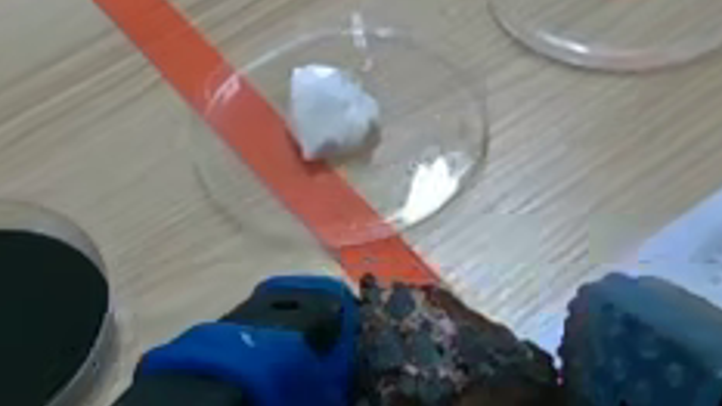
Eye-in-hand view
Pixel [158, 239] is zero millimetres above the table.
